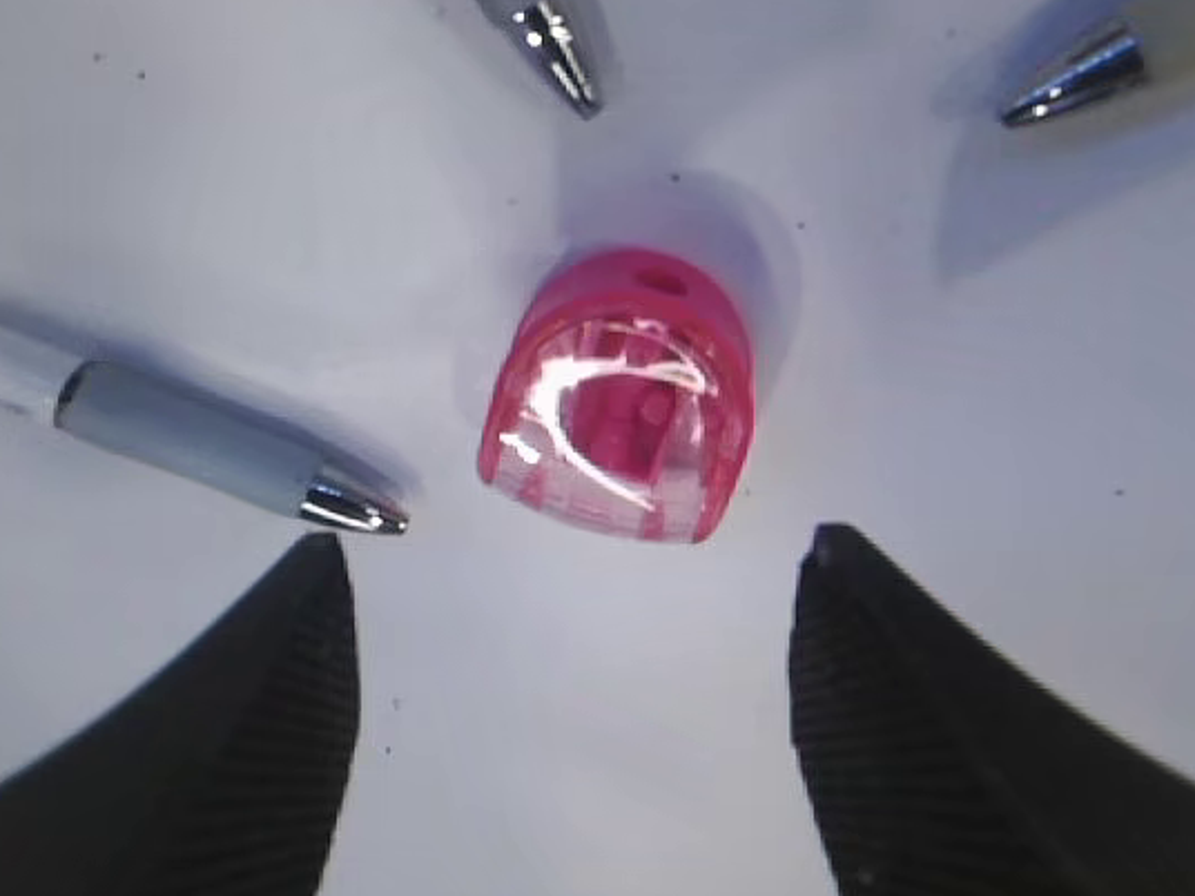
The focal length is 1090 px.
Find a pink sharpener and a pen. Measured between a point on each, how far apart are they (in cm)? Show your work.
Pink sharpener: pixel (620, 422), depth ≈ 15.0 cm
Pen: pixel (1184, 25), depth ≈ 12.7 cm
Gap in the image plane ≈ 8.0 cm
Depth gap = 15.0 - 12.7 = 2.3 cm
Total distance = √(gap in the image plane² + depth gap²) = √(8.0² + 2.3²) = 8.3 cm
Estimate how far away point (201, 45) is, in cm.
15.3
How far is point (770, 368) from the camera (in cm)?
16.3
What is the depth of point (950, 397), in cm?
16.1
